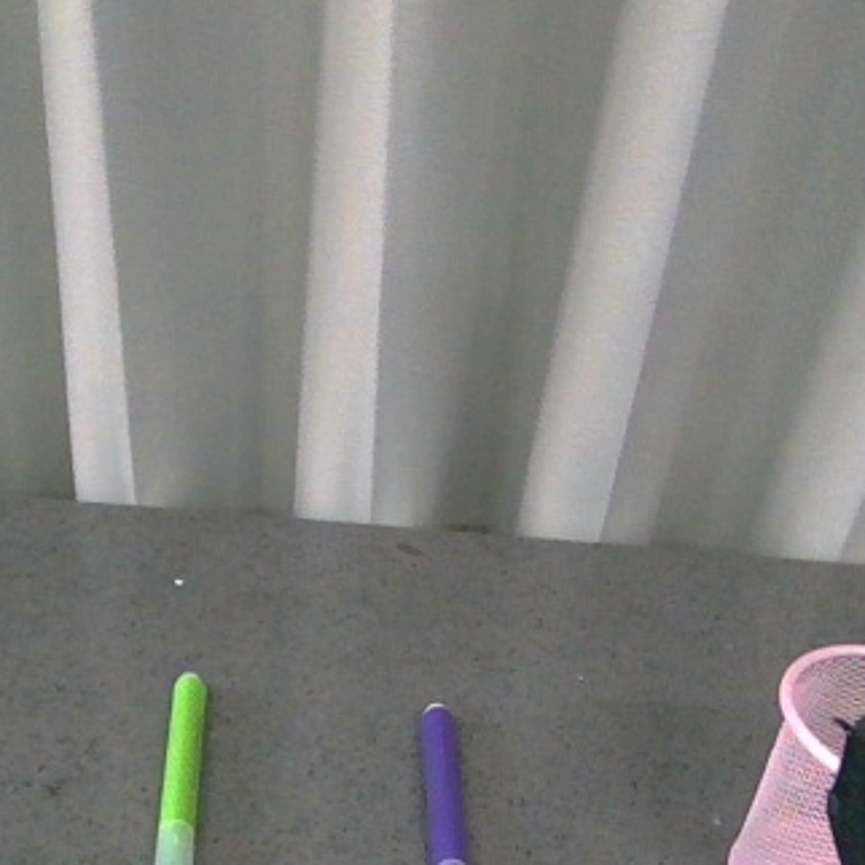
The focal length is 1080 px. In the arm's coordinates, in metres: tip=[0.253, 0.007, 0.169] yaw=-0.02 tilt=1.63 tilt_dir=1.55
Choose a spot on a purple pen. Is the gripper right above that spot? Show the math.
Purple pen: pixel (449, 826)
Spot straight below the gripper: below the image
Gap right in the image ≈ 0.065 m
Gap up in the image ≈ 0.274 m
Image right, in the arm's axes = (cos(yaw), sin(yaw)) = (cos(-0.02), sin(-0.02)) = (1.000, -0.020)
Image up, in the arm's axes = (-sin(yaw), cos(yaw)) = (0.020, 1.000)
Move = gap right · image right + gap up · image up = 0.065 · (1.000, -0.020) + 0.274 · (0.020, 1.000) = (0.070, 0.273) m
Goal = tip + move = (0.253, 0.007) + (0.070, 0.273) = (0.323, 0.280) m
Length of the move = √(0.070² + 0.273²) = 0.282 m
Lined up (within 0.02 m)? 0.282 ≥ 0.02, so no
